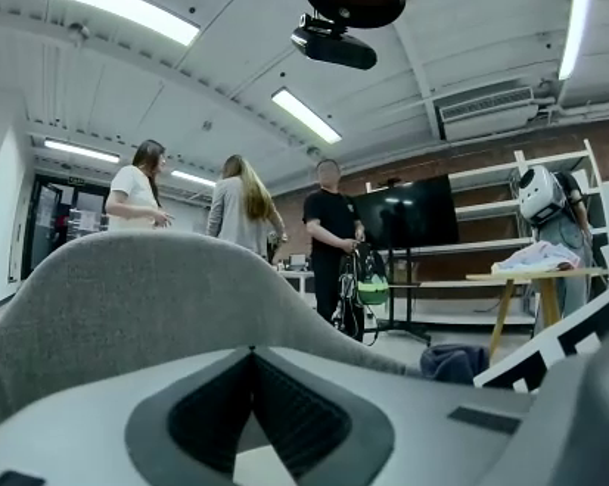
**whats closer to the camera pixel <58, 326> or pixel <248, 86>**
pixel <58, 326>

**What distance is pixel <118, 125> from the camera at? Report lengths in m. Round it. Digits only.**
2.4

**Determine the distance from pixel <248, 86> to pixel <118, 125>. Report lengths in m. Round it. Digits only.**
2.1

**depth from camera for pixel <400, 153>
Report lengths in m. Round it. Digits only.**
3.5

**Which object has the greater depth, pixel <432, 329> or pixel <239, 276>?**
pixel <432, 329>

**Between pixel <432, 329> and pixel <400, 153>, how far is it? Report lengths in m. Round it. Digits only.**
2.6

